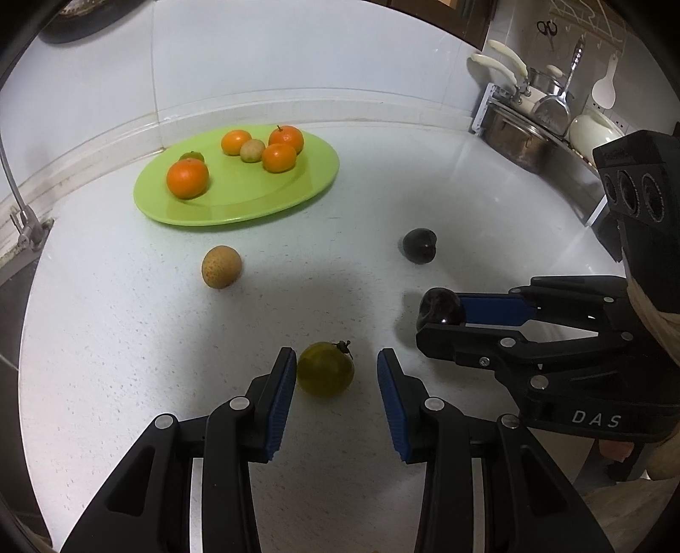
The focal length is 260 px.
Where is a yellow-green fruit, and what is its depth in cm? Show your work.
Location: (325, 369)
Edges: (324, 341), (326, 398)
Size in the image = sqrt((326 - 324)**2 + (398 - 341)**2) = 57 px
Real size ~ 2.8 cm
Distance = focal length * real size / size in the image = 260 * 2.8 / 57 = 12.8 cm
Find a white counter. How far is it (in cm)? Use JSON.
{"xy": [446, 179], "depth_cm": 31.3}
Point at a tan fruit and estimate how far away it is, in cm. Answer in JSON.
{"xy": [221, 267], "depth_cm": 14.8}
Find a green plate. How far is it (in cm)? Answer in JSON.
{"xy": [298, 187], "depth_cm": 21.5}
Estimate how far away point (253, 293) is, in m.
0.163
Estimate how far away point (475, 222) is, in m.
0.258
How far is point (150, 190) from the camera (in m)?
0.192
